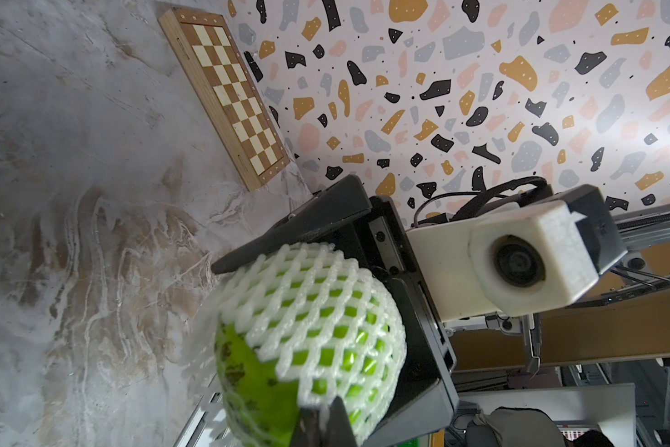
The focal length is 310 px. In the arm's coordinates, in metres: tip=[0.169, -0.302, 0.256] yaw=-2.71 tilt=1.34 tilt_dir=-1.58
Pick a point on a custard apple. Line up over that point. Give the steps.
Custard apple: pixel (259, 392)
Where the gripper would land: (243, 419)
Gap right in the image ≈ -0.012 m, ignoring height (the point only appears right of the landing spot because of the viewpoint)
Gap up in the image ≈ 0.005 m
Image right, in the arm's axes = (cos(yaw), sin(yaw)) = (cos(-2.71), sin(-2.71)) = (-0.908, -0.418)
Image up, in the arm's axes = (-sin(yaw), cos(yaw)) = (0.418, -0.908)
Move = gap right · image right + gap up · image up = -0.012 · (-0.908, -0.418) + 0.005 · (0.418, -0.908) = (0.013, 0.000) m
Goal = tip + move = (0.169, -0.302) + (0.013, 0.000) = (0.182, -0.302) m
Distance to move = √(0.013² + 0.000²) = 0.013 m
Already lined up (within 0.02 m)? 0.013 < 0.02, so yes
